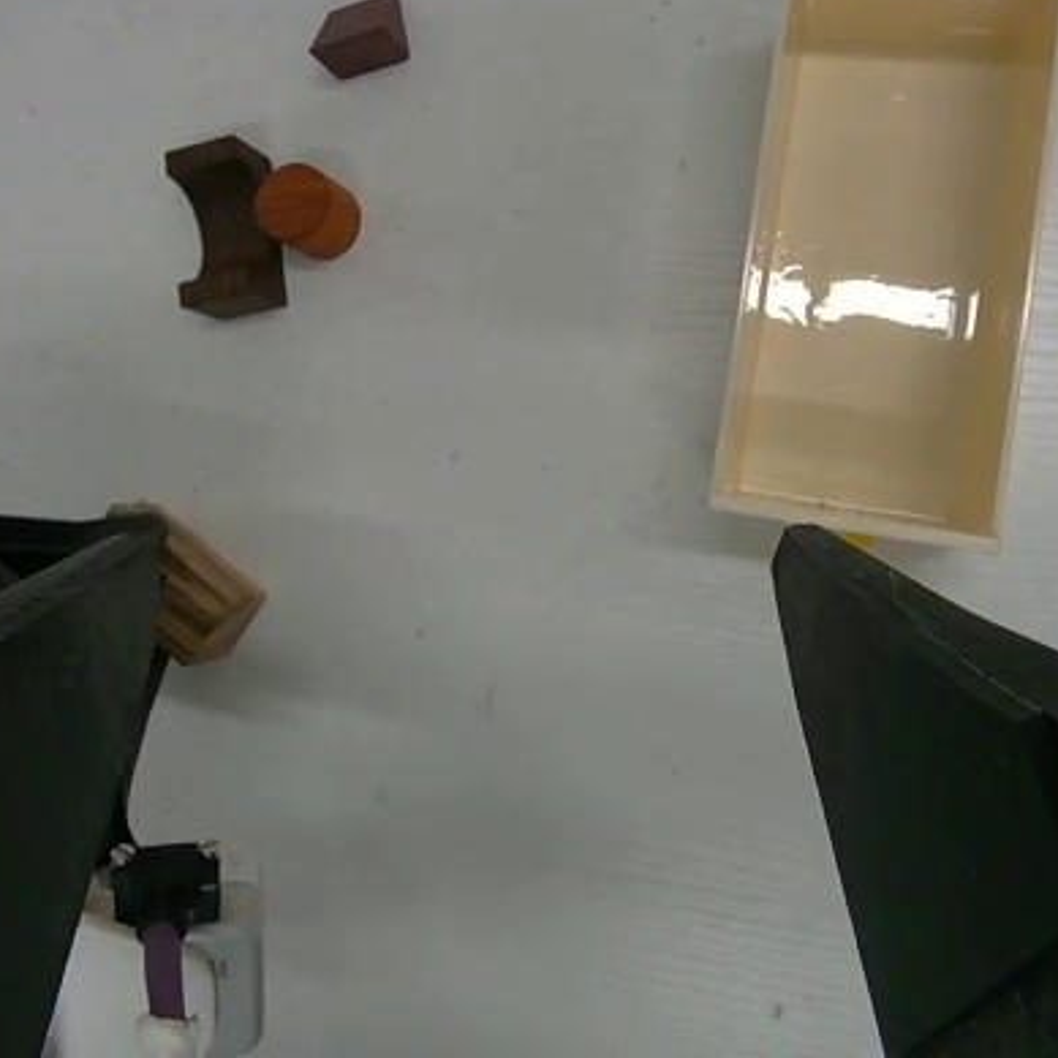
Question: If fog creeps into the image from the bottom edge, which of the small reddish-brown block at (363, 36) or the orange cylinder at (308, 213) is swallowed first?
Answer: The orange cylinder.

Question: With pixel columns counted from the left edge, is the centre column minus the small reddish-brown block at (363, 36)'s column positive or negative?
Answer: Positive.

